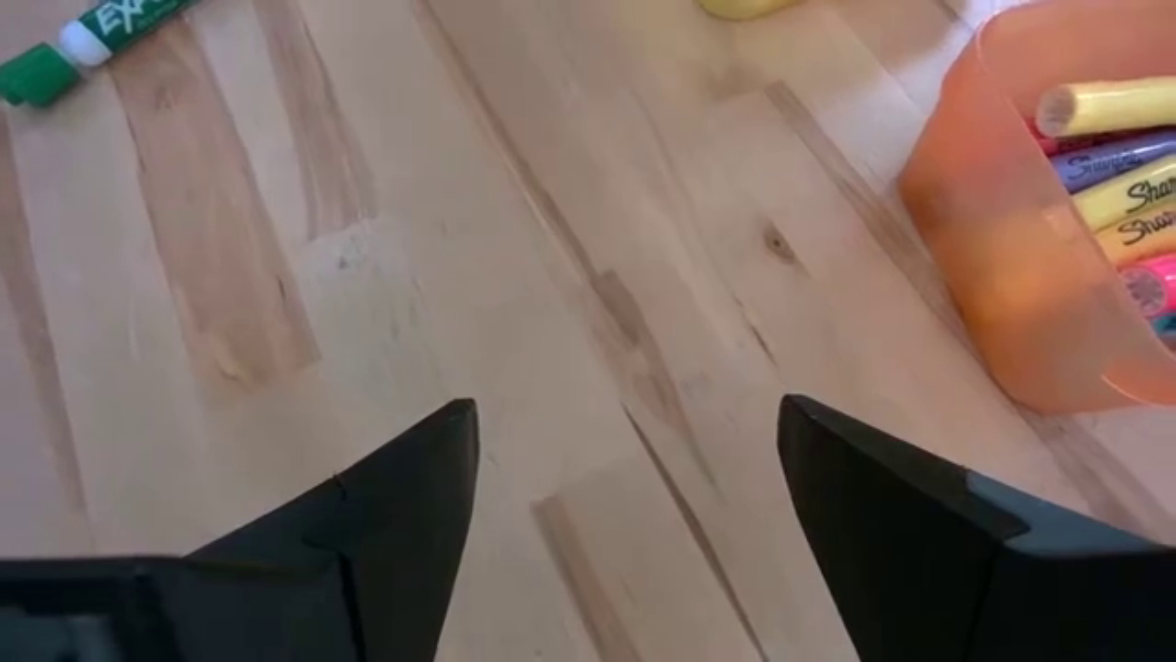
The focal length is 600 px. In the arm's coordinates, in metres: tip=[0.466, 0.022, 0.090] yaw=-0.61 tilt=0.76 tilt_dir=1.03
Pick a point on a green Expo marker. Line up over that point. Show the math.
Green Expo marker: at (39, 74)
Spot straight below the gripper: (637, 492)
Offset right in the image ≈ -0.243 m
Offset up in the image ≈ 0.166 m
Image right, in the arm's axes = (cos(yaw), sin(yaw)) = (cos(-0.61), sin(-0.61)) = (0.820, -0.573)
Image up, in the arm's axes = (-sin(yaw), cos(yaw)) = (0.573, 0.820)
Move = offset right * image right + offset up * image up = -0.243 * (0.820, -0.573) + 0.166 * (0.573, 0.820) = (-0.104, 0.275) m
Target = tip + move = (0.466, 0.022) + (-0.104, 0.275) = (0.362, 0.297) m
Distance to move = sqrt((-0.104)^2 + 0.275^2) = 0.294 m
Lined up before moving (within 0.02 m)? 0.294 >= 0.02, so no
